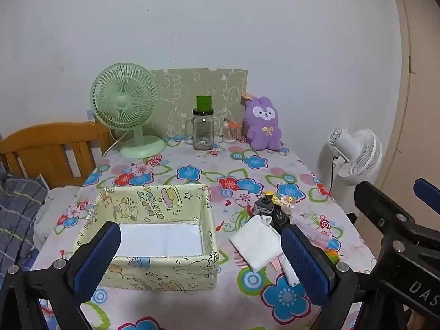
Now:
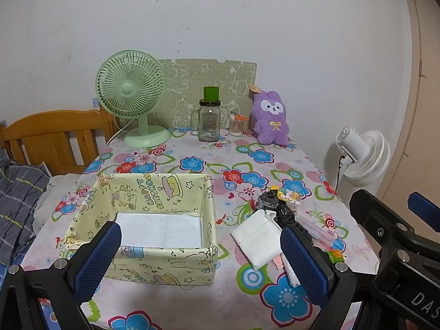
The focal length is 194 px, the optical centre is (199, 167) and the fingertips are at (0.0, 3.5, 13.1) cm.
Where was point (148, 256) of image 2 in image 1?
[154, 265]
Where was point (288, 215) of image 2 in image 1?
[283, 219]
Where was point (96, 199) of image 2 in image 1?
[99, 213]
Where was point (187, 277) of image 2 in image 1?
[191, 283]
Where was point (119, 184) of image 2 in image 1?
[120, 198]
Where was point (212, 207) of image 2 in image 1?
[211, 216]
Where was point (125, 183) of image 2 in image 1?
[126, 196]
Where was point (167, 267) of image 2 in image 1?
[172, 274]
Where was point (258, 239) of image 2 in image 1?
[256, 243]
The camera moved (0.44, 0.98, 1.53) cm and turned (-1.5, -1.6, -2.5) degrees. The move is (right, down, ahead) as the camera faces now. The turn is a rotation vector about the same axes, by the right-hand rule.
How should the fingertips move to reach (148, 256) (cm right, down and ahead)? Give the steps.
Match in image 1: (154, 265)
Lens distortion: too large to triangulate
Depth by eye: about 19.5 cm
Right of the camera: about -5.8 cm
Down from the camera: about 9.9 cm
Offset = (right, down, depth) - fingertips = (-5.8, 9.9, 19.5) - (0.0, 3.5, 13.1) = (-5.8, 6.4, 6.4) cm
Between the fingers? no
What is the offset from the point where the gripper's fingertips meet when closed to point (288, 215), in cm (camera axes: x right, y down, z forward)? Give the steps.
Match in image 1: (283, 219)
Lens distortion: too large to triangulate
Depth by eye: about 30.1 cm
Right of the camera: about 15.3 cm
Down from the camera: about 8.2 cm
Offset = (right, down, depth) - fingertips = (15.3, 8.2, 30.1) - (0.0, 3.5, 13.1) = (15.3, 4.7, 17.0) cm
Between the fingers? no
